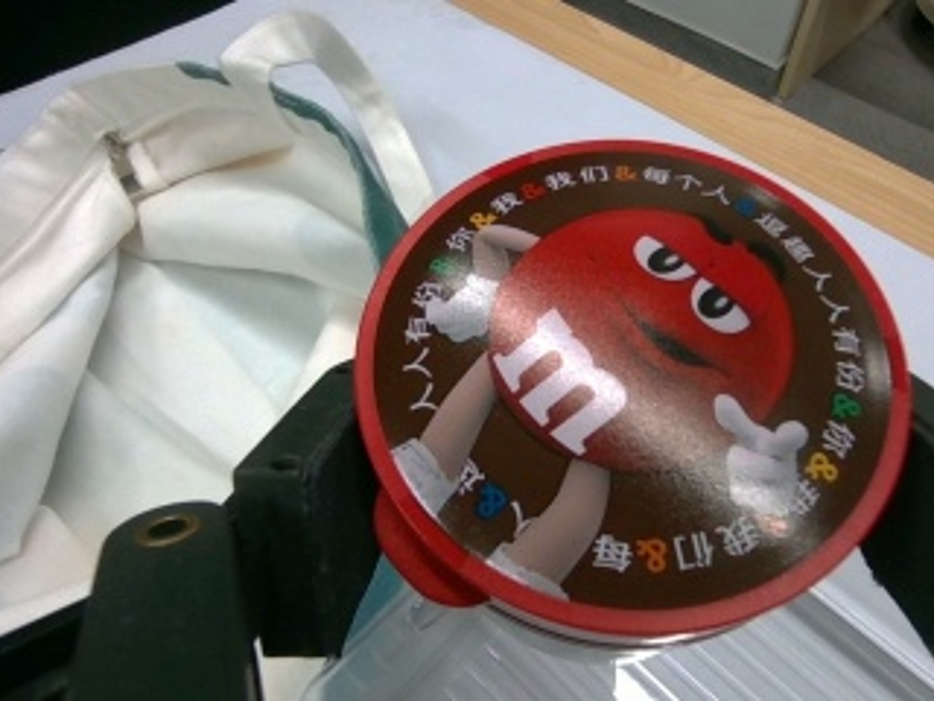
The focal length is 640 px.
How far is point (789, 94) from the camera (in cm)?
143.6
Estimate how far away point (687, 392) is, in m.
0.08
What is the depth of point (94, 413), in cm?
27.3
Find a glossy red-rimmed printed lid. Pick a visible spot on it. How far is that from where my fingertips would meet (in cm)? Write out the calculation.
Where the fingertips would meet: at (606, 387), depth ~ 11.2 cm
Glossy red-rimmed printed lid: at (631, 378), depth ~ 7.9 cm
Forward = object depth - fingertip depth = 7.9 - 11.2 = -3.3 cm
Right of the fingertips ~ 0.1 cm
Down from the fingertips ~ -0.3 cm
Total distance = sqrt(forward**2 + right**2 + down**2) = sqrt((-3.3)**2 + 0.1**2 + (-0.3)**2) = 3.3 cm
